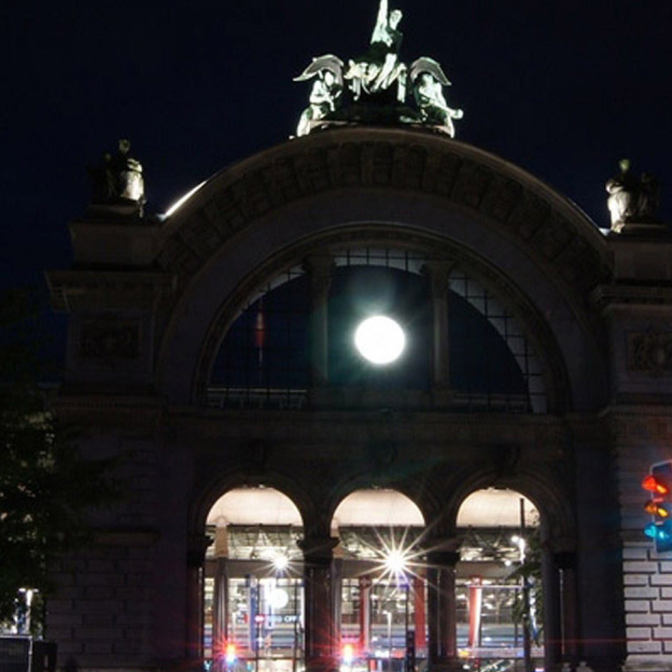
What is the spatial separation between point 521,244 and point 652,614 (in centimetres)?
1391

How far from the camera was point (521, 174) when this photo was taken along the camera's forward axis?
4806 centimetres

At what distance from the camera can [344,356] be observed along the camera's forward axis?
49030 mm

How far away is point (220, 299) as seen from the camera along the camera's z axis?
156 feet

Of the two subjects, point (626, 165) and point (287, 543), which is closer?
point (626, 165)

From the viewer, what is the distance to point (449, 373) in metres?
48.7

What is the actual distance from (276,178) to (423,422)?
33.1 ft

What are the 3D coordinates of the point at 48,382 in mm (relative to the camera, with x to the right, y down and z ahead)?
(-10619, 1723, 49782)

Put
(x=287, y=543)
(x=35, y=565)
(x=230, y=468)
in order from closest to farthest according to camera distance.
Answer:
(x=35, y=565) → (x=230, y=468) → (x=287, y=543)

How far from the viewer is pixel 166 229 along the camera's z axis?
152ft

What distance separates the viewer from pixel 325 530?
4590cm

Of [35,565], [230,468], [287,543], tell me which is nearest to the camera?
[35,565]

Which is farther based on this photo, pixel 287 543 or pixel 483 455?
pixel 287 543

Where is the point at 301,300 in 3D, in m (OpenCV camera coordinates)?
(-1.25, -1.31, 49.36)

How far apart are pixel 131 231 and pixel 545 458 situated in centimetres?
1636

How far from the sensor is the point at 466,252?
49238 millimetres

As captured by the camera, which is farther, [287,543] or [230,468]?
[287,543]

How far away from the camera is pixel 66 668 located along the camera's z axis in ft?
138

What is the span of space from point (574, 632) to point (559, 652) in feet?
3.83

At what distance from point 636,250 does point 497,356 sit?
6.25 metres

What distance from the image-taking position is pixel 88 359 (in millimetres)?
44844

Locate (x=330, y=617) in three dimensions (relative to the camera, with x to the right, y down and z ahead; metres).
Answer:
(-0.20, 9.69, 46.29)

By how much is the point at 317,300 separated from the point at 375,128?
21.0 feet
